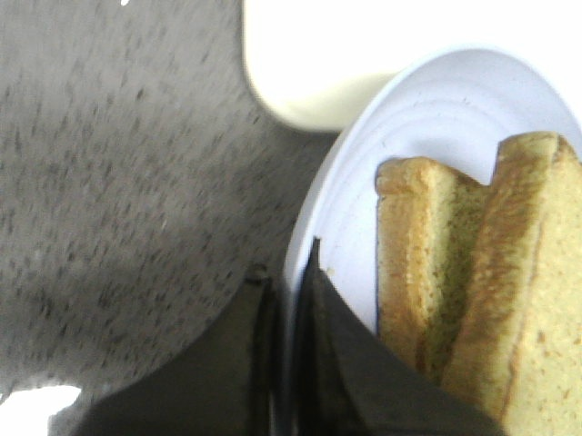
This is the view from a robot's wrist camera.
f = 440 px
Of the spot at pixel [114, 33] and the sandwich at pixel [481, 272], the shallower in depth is the sandwich at pixel [481, 272].
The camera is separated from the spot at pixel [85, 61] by 19.1 cm.
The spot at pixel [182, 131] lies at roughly 20.0 cm from the camera.
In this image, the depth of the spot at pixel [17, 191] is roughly 17.4 cm.
